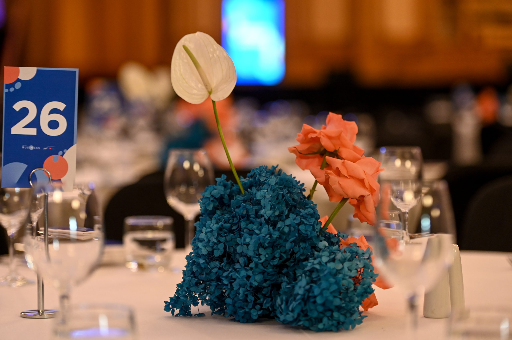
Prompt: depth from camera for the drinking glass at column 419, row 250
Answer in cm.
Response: 102.5 cm

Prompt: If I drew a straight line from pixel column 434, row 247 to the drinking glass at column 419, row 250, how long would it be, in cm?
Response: 1.6 cm

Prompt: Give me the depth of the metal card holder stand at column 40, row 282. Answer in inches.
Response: 49.4 in

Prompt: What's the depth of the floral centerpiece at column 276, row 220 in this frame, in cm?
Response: 118.2 cm

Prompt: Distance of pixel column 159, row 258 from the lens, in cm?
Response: 161.4 cm

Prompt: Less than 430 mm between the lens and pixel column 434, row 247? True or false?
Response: false

